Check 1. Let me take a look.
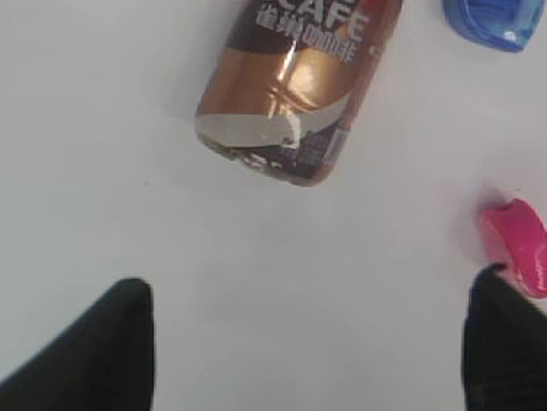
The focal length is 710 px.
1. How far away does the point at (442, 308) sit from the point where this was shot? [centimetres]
33.6 cm.
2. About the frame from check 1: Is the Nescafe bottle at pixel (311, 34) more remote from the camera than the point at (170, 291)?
No.
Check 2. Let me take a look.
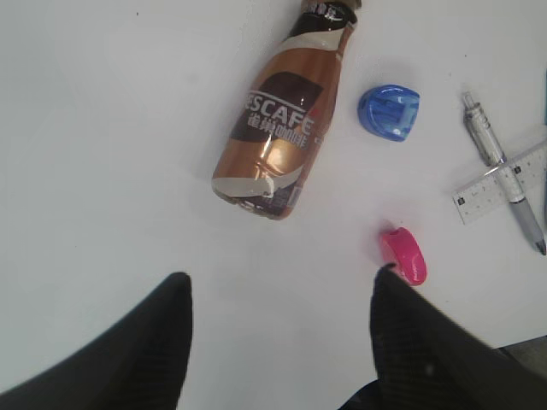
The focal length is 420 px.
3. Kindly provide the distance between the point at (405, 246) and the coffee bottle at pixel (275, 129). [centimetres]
13.0 cm.
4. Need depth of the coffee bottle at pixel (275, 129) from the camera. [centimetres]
24.7 cm.
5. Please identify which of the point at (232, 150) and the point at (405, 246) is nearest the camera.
The point at (232, 150).
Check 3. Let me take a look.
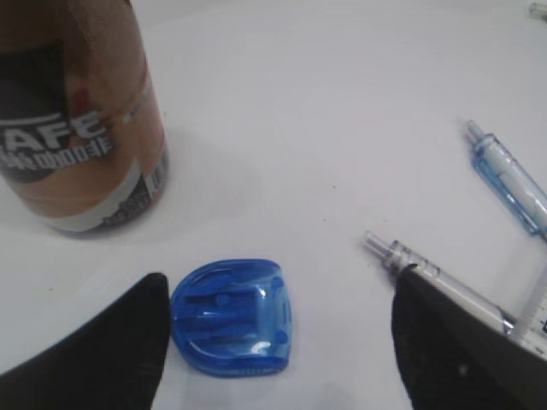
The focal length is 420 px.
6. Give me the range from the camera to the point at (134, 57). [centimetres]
12.2 cm.
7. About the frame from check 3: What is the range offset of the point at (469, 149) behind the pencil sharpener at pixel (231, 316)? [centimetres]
6.7 cm.
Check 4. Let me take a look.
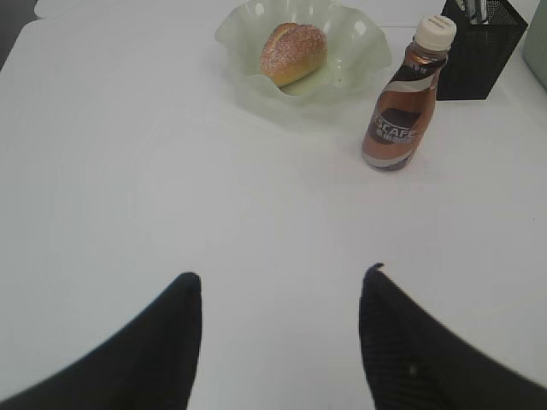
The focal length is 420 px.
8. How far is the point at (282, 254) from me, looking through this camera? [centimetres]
40.3 cm.
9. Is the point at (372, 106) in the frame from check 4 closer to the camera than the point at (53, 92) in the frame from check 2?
No.
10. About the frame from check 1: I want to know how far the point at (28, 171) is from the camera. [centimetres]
30.1 cm.
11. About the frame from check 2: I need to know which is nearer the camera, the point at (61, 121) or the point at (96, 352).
The point at (96, 352).
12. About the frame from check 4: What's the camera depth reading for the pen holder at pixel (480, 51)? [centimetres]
50.3 cm.
